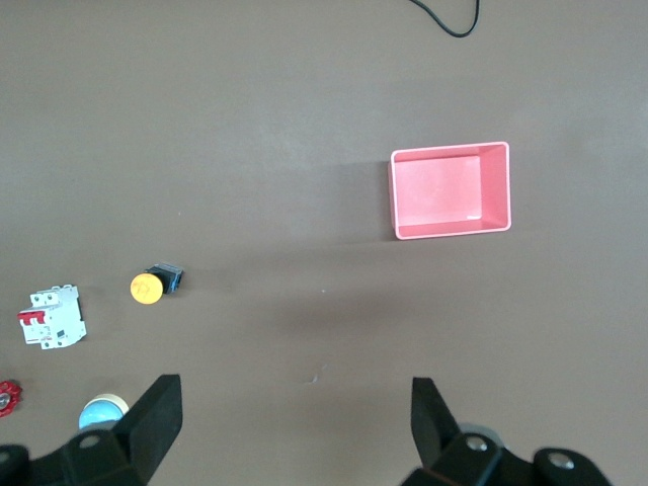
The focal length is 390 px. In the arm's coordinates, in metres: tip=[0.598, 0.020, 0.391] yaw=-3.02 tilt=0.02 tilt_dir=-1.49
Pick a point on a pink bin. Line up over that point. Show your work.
Pink bin: at (449, 191)
Where the gripper would land: (316, 259)
Error right in the image ≈ 0.187 m
Error up in the image ≈ 0.093 m
Image right, in the arm's axes = (cos(yaw), sin(yaw)) = (cos(-3.02), sin(-3.02)) = (-0.993, -0.121)
Image up, in the arm's axes = (-sin(yaw), cos(yaw)) = (0.121, -0.993)
Move = error right × image right + error up × image up = 0.187 × (-0.993, -0.121) + 0.093 × (0.121, -0.993) = (-0.174, -0.115) m
New position = tip + move = (0.598, 0.020) + (-0.174, -0.115) = (0.424, -0.095) m
Length of the move = √((-0.174)² + (-0.115)²) = 0.209 m
Already lined up (within 0.02 m)? 0.209 ≥ 0.02, so no
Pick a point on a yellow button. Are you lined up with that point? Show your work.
Yellow button: at (147, 289)
Where the gripper would land: (316, 259)
Error right in the image ≈ -0.205 m
Error up in the image ≈ -0.024 m
Image right, in the arm's axes = (cos(yaw), sin(yaw)) = (cos(-3.02), sin(-3.02)) = (-0.993, -0.121)
Image up, in the arm's axes = (-sin(yaw), cos(yaw)) = (0.121, -0.993)
Move = error right × image right + error up × image up = -0.205 × (-0.993, -0.121) + (-0.024) × (0.121, -0.993) = (0.201, 0.049) m
New position = tip + move = (0.598, 0.020) + (0.201, 0.049) = (0.799, 0.069) m
Length of the move = √(0.201² + 0.049²) = 0.207 m
Lined up (within 0.02 m)? 0.207 ≥ 0.02, so no
